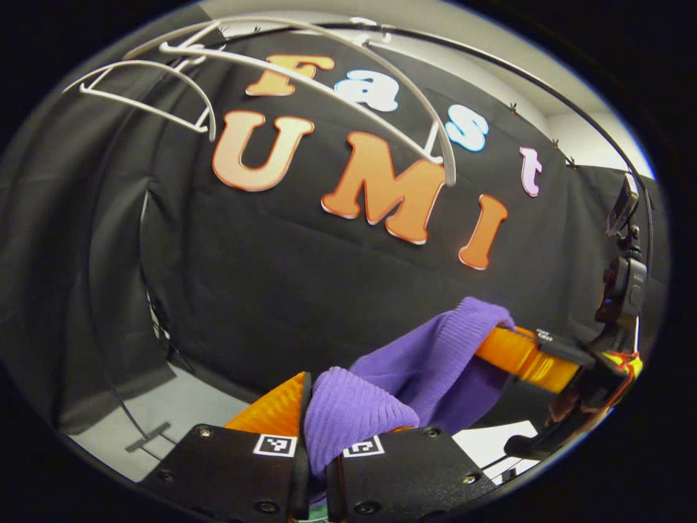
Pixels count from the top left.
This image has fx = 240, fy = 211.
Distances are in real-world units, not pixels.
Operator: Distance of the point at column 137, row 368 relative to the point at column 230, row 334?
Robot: 52 centimeters
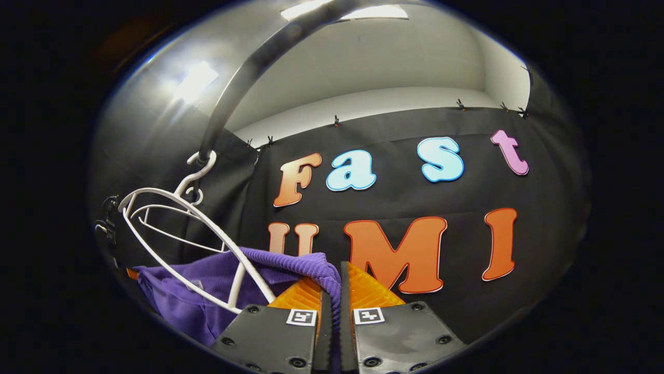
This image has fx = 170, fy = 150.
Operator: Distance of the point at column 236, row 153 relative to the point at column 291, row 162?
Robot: 51 centimeters
